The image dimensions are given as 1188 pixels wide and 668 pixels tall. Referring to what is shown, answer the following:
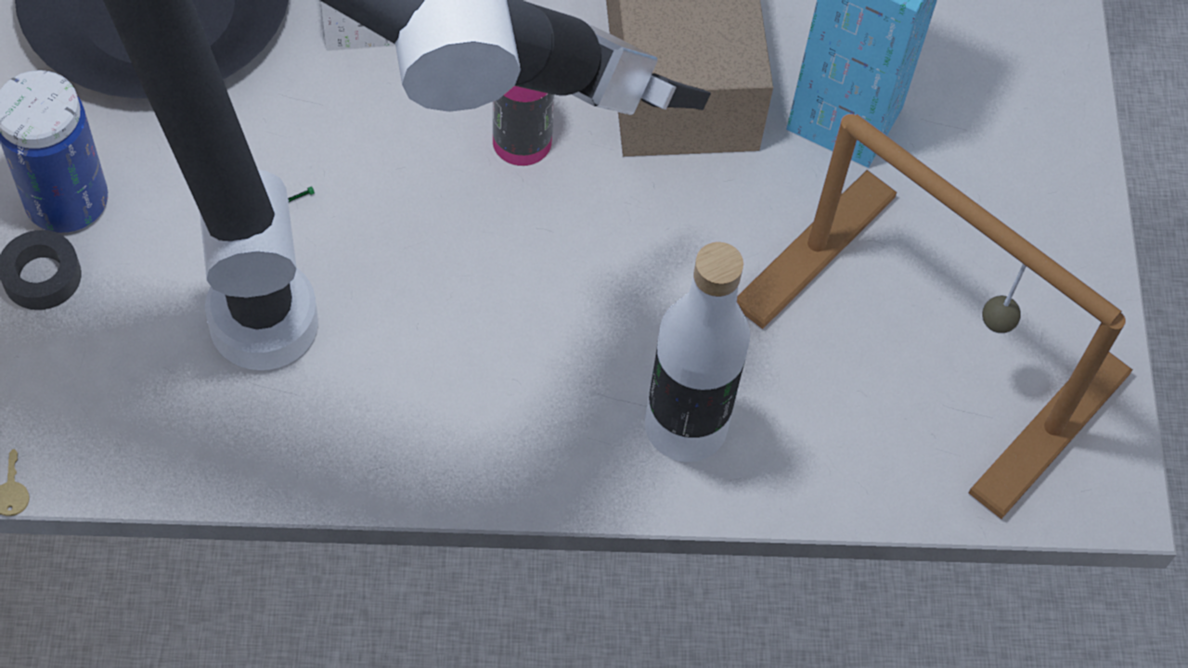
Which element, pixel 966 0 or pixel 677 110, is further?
pixel 966 0

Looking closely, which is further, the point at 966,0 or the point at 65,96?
the point at 966,0

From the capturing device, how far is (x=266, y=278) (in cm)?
137.3

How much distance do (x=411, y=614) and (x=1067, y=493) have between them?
94.9cm

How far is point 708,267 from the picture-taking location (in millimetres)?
1267

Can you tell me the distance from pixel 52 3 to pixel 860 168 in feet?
2.12

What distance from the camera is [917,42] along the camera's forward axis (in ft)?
4.91

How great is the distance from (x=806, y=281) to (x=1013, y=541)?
0.24 metres

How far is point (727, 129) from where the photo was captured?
1556 millimetres

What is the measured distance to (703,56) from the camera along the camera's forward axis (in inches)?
59.88

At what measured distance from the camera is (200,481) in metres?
1.43

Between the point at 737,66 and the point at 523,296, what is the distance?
23.3cm

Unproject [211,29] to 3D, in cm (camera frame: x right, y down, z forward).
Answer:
(-30.2, -24.1, 161.1)

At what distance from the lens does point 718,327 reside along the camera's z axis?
1311 mm

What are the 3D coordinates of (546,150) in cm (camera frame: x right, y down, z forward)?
(-3.7, -14.1, 156.8)

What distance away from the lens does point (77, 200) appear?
58.51 inches

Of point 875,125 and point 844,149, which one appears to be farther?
point 875,125
